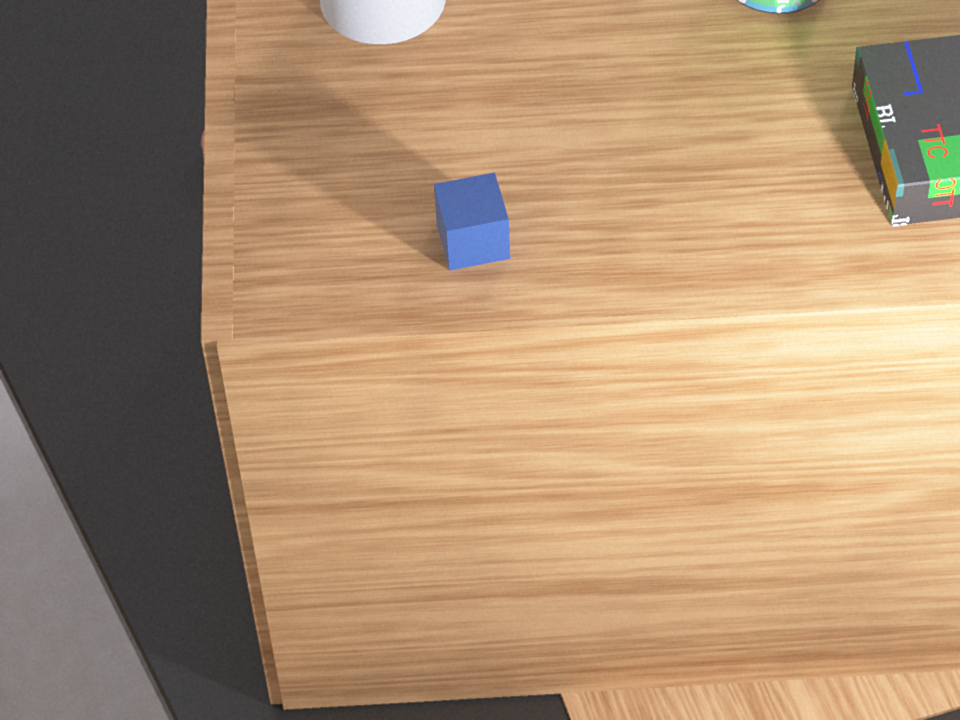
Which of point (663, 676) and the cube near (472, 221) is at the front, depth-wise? The cube near (472, 221)
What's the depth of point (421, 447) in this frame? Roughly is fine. 1.2 meters
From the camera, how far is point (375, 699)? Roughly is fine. 1.4 meters
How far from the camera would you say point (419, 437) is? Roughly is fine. 1.2 meters
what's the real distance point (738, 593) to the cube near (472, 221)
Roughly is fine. 0.3 meters
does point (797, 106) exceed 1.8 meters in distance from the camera No
